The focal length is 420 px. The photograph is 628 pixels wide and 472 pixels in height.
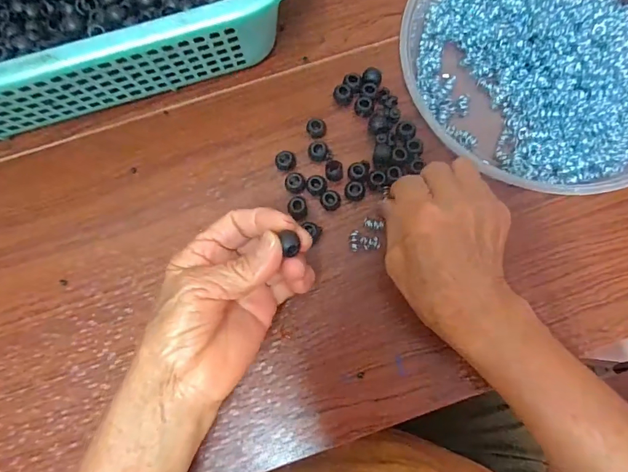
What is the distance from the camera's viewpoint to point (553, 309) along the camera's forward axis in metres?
0.299

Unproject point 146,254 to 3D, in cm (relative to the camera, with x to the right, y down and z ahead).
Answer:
(-12.7, 1.4, 32.5)

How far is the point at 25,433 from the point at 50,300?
91mm

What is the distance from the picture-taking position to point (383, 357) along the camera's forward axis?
0.974ft

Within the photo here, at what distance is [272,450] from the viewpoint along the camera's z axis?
0.292 meters

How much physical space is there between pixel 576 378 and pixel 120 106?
377 millimetres

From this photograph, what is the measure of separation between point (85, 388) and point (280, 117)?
0.248 metres

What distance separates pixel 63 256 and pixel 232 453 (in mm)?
191

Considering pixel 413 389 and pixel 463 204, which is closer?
pixel 463 204

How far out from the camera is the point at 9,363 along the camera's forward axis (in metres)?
0.313

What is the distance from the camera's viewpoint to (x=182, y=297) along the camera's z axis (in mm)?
231

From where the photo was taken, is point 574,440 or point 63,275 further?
point 63,275

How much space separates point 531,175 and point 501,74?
0.086 metres

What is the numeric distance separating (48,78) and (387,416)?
319 mm

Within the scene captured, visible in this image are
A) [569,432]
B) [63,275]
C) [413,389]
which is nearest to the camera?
[569,432]

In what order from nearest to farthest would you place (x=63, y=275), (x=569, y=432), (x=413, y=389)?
(x=569, y=432)
(x=413, y=389)
(x=63, y=275)

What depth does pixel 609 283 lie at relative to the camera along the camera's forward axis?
303 mm

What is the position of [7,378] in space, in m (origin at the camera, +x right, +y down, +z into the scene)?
(-0.218, 0.101, 0.310)

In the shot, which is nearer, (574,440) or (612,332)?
(574,440)

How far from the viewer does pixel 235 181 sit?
336mm

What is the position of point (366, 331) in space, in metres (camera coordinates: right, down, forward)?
(0.038, 0.068, 0.303)

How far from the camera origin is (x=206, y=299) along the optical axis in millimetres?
231

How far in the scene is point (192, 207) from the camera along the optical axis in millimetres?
335
